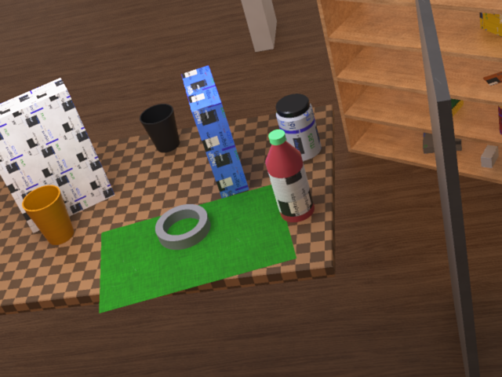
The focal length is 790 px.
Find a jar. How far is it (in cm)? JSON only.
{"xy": [299, 124], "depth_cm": 159.9}
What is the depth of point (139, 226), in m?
1.627
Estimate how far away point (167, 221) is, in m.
1.590
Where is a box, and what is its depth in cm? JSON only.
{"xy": [49, 150], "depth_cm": 161.8}
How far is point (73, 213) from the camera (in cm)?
171.4
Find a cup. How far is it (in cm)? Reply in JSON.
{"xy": [161, 126], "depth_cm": 176.1}
